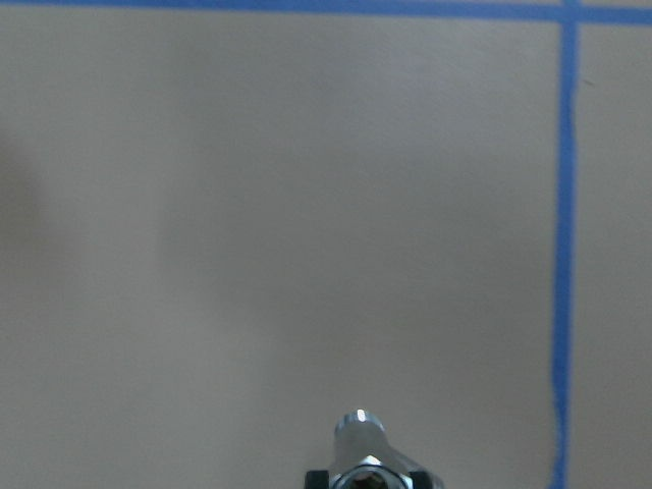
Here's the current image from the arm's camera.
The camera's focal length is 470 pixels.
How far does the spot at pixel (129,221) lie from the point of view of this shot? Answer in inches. Maybe 11.1 in.
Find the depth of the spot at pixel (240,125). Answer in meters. Maybe 0.278 m.
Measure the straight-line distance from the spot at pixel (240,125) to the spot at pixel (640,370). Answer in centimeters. 26.2 cm or so.
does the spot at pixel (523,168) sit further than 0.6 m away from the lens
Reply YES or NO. NO
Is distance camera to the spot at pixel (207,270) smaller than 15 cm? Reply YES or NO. NO
